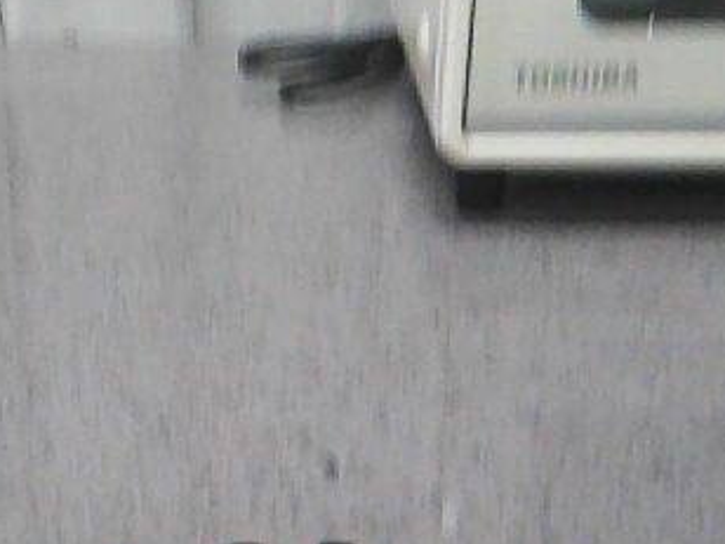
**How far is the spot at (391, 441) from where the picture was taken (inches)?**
About 11 inches.

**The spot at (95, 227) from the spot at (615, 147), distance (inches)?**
About 7 inches.

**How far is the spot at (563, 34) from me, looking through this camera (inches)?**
About 15 inches.

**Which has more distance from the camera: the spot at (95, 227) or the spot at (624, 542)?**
The spot at (95, 227).

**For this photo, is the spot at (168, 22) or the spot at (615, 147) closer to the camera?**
The spot at (615, 147).

